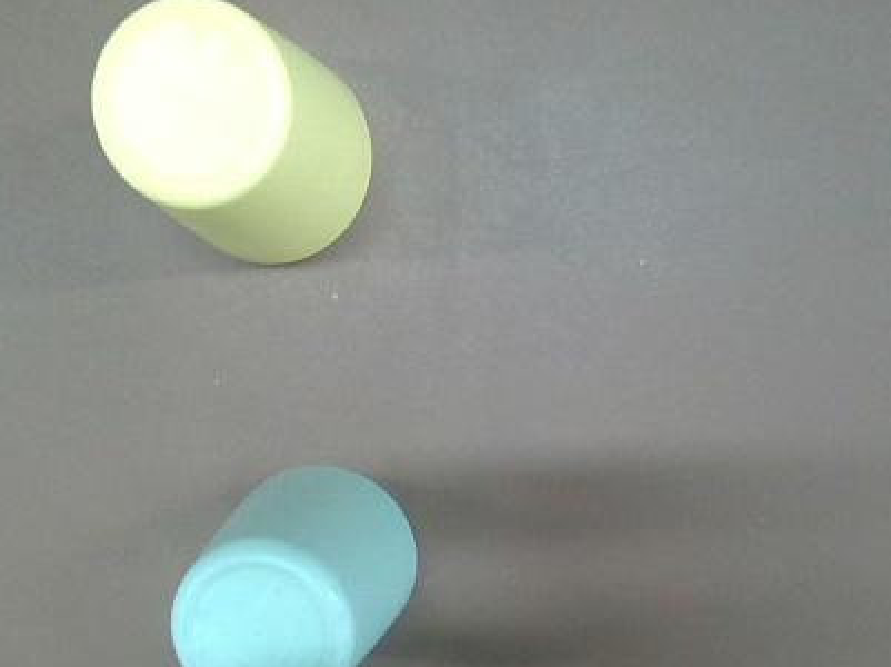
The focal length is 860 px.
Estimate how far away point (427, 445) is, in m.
0.326
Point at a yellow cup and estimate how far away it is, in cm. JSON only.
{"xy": [218, 118], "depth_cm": 23.4}
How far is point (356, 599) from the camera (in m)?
0.260
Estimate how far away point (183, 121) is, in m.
0.235
